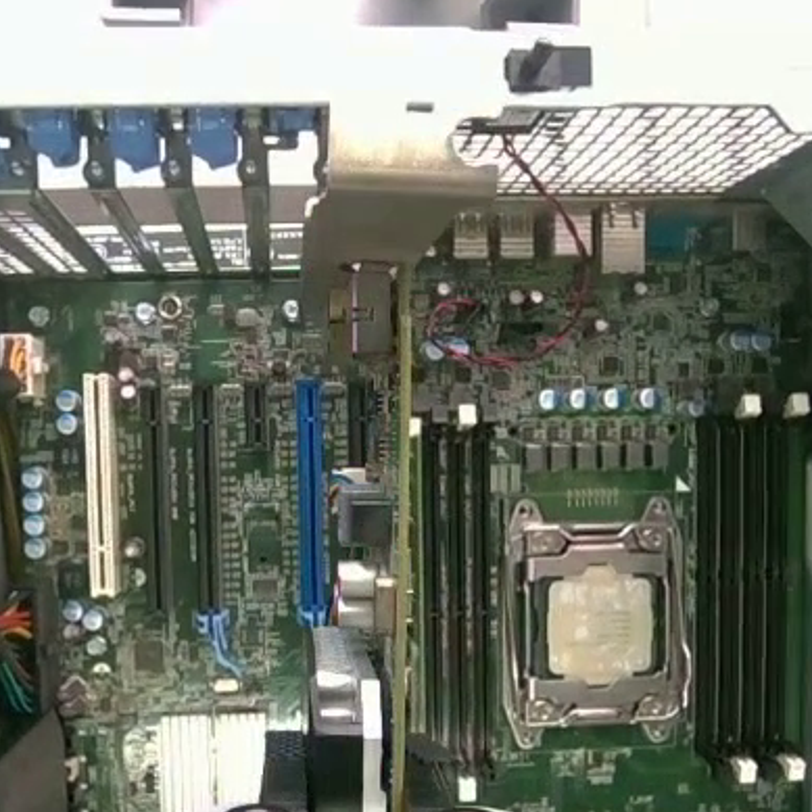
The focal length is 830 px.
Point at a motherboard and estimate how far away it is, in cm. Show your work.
Location: (608, 506)
Endpoints: (23, 544), (797, 548)
Span in the image = sqrt((797 - 23)^2 + (548 - 544)^2) = 774 px
Real span: about 31.5 cm
Distance = focal length * real span / span in the image = 830 * 31.5 / 774 = 33.8 cm
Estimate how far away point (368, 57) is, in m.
0.177
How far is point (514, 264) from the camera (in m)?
0.327
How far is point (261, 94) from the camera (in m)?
0.176
